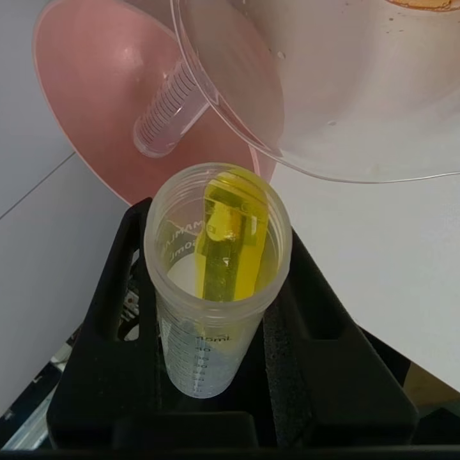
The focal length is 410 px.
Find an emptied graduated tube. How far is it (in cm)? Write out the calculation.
Location: (176, 109)
Opposite edges: (153, 100), (189, 128)
Size in the image = √((189 - 153)² + (128 - 100)²) = 46 px
Physical size ≈ 2.7 cm
Distance from the camera = focal length · physical size / size in the image = 410 · 2.7 / 46 = 24.1 cm
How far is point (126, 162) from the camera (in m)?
0.29
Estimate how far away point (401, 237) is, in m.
0.27
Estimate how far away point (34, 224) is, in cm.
44.8
